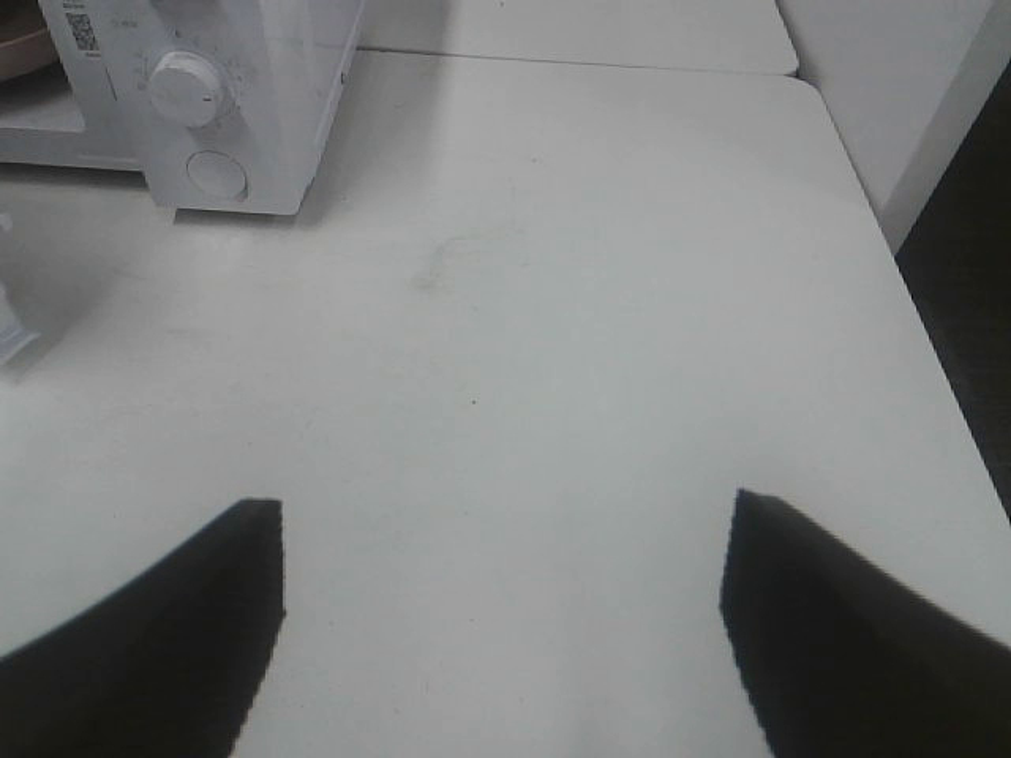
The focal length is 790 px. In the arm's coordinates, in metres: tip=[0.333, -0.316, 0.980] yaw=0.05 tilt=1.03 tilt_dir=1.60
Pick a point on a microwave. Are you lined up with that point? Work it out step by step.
Microwave: pixel (209, 95)
Going straight down, the gripper lands: below the image
Error right in the image ≈ -0.148 m
Error up in the image ≈ 0.328 m
Image right, in the arm's axes = (cos(yaw), sin(yaw)) = (cos(0.05), sin(0.05)) = (0.999, 0.050)
Image up, in the arm's axes = (-sin(yaw), cos(yaw)) = (-0.050, 0.999)
Move = error right × image right + error up × image up = -0.148 × (0.999, 0.050) + 0.328 × (-0.050, 0.999) = (-0.164, 0.320) m
Goal = tip + move = (0.333, -0.316) + (-0.164, 0.320) = (0.169, 0.004) m
Length of the move = √((-0.164)² + 0.320²) = 0.360 m
Lined up (within 0.02 m)? 0.360 ≥ 0.02, so no
